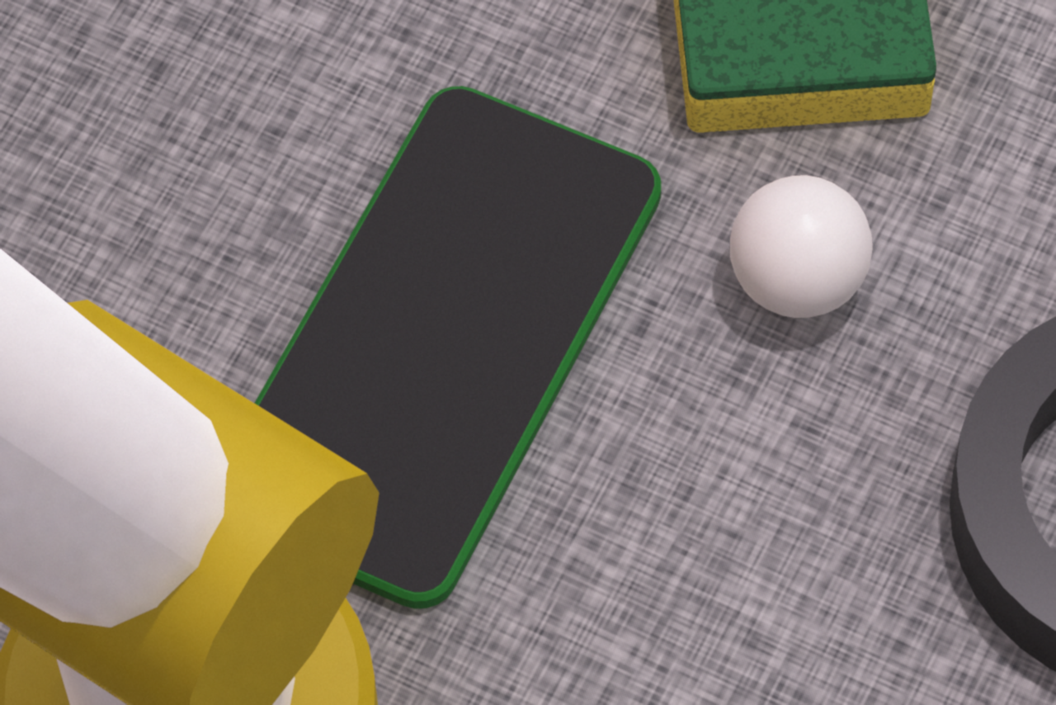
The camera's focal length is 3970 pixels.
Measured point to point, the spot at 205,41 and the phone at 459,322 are 12 cm apart.
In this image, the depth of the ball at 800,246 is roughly 109 cm.
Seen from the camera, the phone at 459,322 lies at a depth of 111 cm.
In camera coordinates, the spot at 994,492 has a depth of 107 cm.
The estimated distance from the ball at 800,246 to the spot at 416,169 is 12 cm.
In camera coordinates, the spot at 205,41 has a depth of 117 cm.
